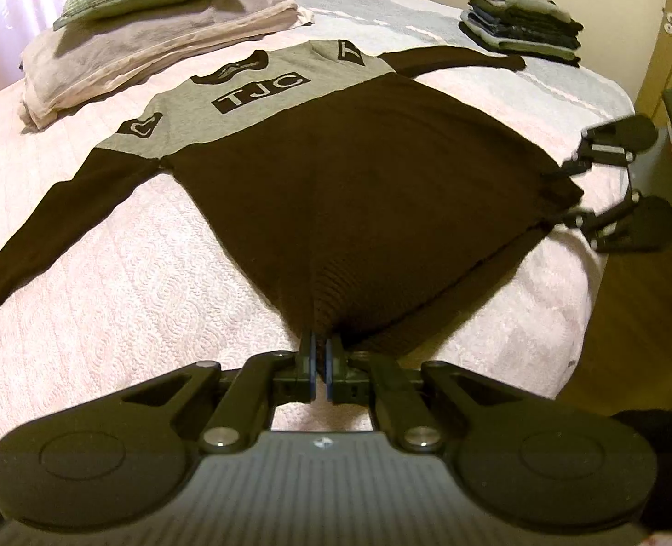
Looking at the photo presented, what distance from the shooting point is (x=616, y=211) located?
225 mm

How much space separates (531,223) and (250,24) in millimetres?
755

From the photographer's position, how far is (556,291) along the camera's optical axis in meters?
0.25

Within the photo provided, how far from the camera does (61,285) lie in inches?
9.60

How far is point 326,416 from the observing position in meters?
0.19

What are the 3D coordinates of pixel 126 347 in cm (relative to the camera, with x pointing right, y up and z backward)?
(-15.3, -5.7, -21.3)

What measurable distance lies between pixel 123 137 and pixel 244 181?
23.5cm

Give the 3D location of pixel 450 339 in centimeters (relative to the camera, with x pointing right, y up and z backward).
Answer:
(8.0, -4.7, -22.6)

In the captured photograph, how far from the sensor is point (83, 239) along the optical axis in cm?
27.9

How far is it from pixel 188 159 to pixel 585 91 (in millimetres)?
886

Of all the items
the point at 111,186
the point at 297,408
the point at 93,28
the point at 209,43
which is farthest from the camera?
the point at 209,43

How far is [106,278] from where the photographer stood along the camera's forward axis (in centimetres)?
25.1

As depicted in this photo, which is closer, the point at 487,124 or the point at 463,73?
the point at 487,124

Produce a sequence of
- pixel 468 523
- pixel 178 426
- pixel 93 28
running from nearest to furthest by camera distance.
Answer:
pixel 468 523 → pixel 178 426 → pixel 93 28

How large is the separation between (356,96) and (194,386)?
46.3cm

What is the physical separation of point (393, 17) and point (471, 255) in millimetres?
946

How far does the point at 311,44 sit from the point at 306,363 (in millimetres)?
637

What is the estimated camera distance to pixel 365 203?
29.0cm

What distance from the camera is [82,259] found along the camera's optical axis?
26.3 cm

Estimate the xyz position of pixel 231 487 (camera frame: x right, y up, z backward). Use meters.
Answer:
(-0.017, -0.036, -0.047)

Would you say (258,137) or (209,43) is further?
(209,43)

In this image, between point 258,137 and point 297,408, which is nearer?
point 297,408

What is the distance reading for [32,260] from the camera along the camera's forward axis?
0.846ft
